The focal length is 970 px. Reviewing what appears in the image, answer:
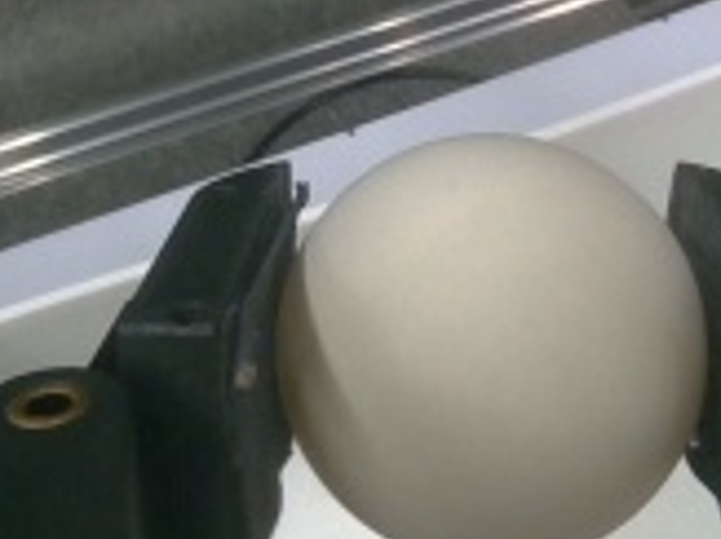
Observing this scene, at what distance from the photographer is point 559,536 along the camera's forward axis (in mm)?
84

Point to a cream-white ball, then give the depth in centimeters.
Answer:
(488, 337), 7.9 centimeters

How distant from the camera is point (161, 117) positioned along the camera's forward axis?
1163 mm

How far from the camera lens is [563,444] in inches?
3.15

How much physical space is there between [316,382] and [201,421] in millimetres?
15

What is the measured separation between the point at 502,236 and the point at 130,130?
1.13 metres

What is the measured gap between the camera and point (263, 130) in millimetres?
1164

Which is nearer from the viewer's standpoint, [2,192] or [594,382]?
[594,382]

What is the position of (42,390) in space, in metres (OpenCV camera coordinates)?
(-0.022, 0.008, 0.069)

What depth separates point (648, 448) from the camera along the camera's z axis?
3.26 inches

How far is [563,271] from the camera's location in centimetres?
8.0

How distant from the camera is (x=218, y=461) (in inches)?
2.90

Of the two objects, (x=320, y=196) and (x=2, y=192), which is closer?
(x=320, y=196)

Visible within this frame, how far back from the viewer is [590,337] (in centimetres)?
8.0

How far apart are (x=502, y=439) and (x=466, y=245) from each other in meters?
0.02

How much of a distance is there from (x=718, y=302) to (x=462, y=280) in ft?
0.08

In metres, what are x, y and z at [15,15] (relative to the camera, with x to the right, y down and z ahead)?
(-0.464, -0.343, 1.280)

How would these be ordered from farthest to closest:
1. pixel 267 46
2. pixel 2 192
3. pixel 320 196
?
pixel 267 46 > pixel 2 192 > pixel 320 196
